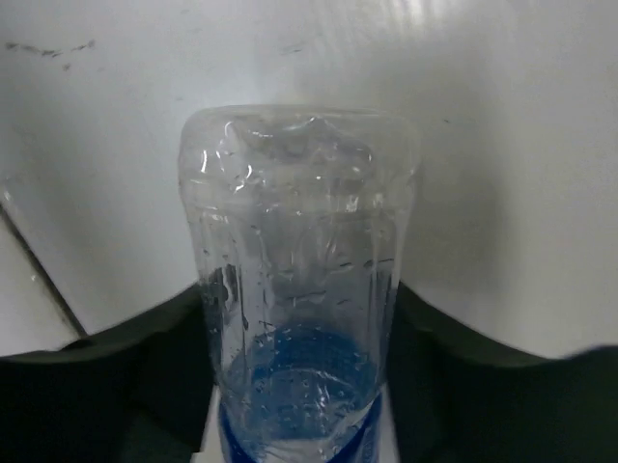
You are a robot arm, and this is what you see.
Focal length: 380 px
What is the projected distance from the fingertips to the bottle seen at x=300, y=212 along the approach direction? Roughly is fine. Say it as you would aloud. Eight millimetres
